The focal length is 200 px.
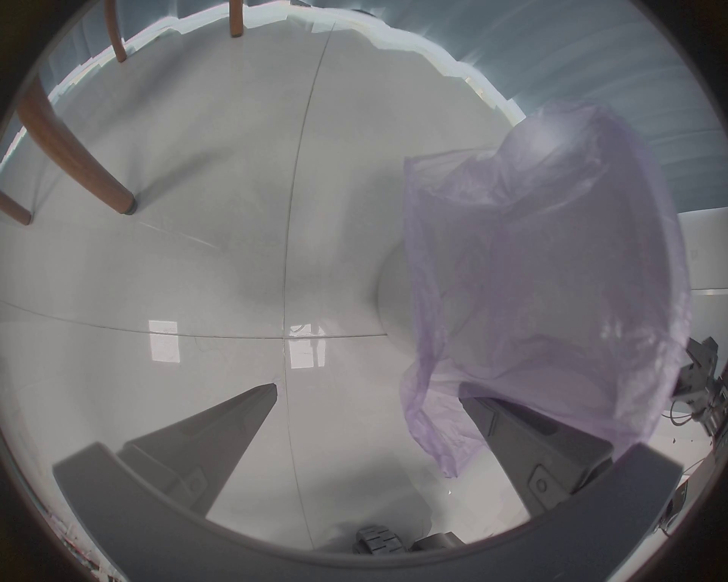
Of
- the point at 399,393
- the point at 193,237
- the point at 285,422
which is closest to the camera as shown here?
the point at 193,237

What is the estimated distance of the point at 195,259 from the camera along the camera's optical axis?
17.2cm

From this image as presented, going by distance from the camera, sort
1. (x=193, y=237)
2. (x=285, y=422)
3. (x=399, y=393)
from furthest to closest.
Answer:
(x=399, y=393) → (x=285, y=422) → (x=193, y=237)

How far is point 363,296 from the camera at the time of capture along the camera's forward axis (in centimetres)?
24.4

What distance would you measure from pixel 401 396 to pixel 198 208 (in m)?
0.36

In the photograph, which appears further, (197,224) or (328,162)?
(328,162)

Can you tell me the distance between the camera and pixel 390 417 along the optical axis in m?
0.26

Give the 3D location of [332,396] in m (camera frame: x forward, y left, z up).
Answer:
(0.229, 0.039, -0.133)

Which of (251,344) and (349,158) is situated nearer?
(251,344)

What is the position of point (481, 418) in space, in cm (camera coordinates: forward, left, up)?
(6.9, -5.1, -5.6)

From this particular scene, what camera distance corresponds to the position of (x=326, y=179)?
0.734 feet

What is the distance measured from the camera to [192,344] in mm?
170

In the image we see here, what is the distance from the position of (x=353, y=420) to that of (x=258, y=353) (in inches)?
6.03

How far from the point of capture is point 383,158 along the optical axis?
0.25 metres

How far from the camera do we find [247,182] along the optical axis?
0.19 meters

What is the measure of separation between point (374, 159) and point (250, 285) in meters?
0.23

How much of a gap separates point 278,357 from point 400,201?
0.848 ft

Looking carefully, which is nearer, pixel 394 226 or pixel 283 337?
pixel 283 337

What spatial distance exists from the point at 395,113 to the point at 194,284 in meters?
0.39

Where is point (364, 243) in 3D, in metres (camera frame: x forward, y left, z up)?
(0.244, -0.001, 0.061)

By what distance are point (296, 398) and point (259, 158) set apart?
0.970ft

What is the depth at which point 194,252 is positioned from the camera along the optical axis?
0.17 metres

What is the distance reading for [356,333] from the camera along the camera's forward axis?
0.793ft
